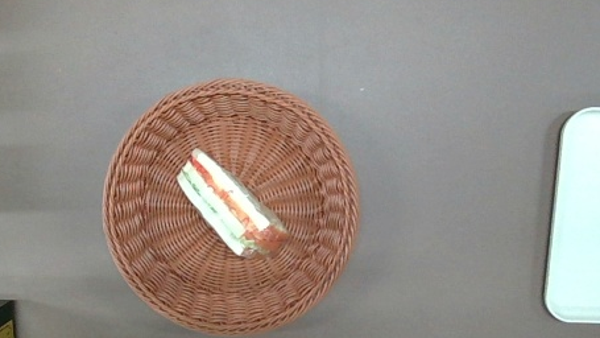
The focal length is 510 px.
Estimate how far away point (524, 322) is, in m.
0.650
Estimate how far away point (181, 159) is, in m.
0.622
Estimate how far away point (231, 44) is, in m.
0.614
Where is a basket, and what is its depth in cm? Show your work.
Pixel: (263, 134)
Edges: (103, 207), (358, 207)
Size in the image = 358 - 103 = 255 px
Physical size: about 29.1 cm
Depth = focal length * physical size / size in the image = 510 * 29.1 / 255 = 58.2 cm
